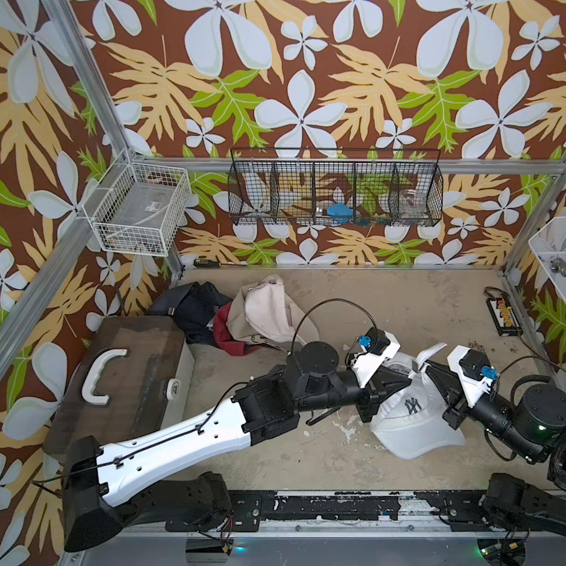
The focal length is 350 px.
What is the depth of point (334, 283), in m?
1.20
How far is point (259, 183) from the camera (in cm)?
98.0
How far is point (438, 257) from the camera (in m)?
1.25
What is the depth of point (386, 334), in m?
0.54
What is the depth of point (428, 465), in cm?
82.6
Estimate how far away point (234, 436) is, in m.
0.46
